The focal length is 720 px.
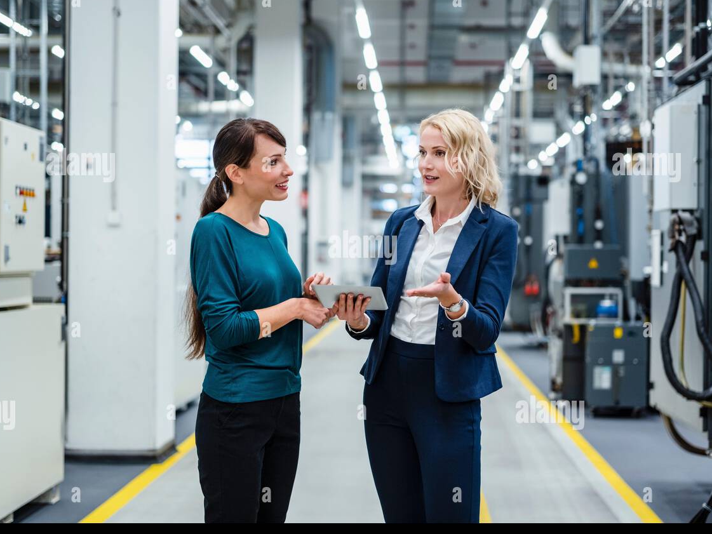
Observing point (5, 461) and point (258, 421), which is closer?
point (258, 421)

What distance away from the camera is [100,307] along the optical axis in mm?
4899

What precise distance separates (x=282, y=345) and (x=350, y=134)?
20.1 metres

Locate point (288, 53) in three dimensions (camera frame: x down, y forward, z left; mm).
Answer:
(-2771, 9433, 879)

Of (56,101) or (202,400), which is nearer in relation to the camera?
(202,400)

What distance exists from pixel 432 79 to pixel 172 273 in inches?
565

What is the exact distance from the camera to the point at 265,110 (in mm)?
9527

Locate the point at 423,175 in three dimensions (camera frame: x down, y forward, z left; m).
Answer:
(-0.25, 2.01, -0.19)

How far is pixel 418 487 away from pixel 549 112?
64.4ft

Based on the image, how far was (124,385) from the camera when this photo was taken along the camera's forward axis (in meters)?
4.86

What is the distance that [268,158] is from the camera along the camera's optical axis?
203 cm

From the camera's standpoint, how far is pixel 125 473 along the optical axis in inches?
179

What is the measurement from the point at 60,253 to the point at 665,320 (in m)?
3.95

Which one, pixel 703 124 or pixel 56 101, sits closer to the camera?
pixel 703 124

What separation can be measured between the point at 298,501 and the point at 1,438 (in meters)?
1.57

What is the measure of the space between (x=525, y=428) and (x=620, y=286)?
1793mm

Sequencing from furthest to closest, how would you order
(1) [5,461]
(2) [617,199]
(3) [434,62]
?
(3) [434,62], (2) [617,199], (1) [5,461]

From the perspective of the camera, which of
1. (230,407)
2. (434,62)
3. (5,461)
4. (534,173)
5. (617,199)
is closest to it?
(230,407)

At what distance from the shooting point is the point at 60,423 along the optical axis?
3.97 metres

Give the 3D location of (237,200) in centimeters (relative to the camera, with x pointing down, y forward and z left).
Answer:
(-19, 205, 33)

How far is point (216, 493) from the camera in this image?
1956mm

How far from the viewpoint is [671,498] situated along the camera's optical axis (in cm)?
416

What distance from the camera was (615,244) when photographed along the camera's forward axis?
6.93m
